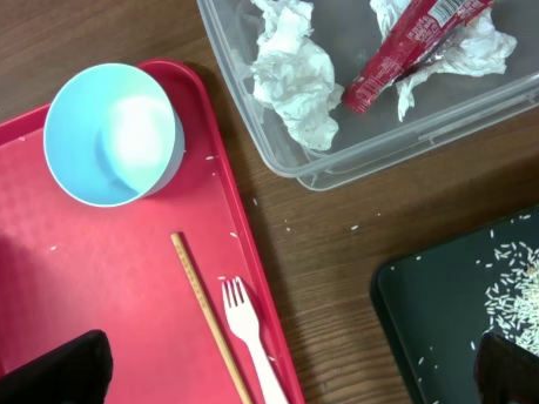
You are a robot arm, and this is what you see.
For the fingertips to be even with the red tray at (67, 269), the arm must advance 234 mm.
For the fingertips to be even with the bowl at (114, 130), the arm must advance 283 mm.
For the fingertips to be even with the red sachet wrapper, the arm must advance 255 mm.
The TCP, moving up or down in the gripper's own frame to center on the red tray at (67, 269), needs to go 132 mm down.
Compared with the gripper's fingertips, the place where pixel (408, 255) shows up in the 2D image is higher.
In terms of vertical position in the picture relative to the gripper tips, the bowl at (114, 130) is further up.
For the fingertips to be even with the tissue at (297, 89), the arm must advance 233 mm.
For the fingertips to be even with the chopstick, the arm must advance 231 mm.
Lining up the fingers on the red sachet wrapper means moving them 104 mm right and 85 mm up.
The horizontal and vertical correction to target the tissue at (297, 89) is 2 mm right and 34 mm up.
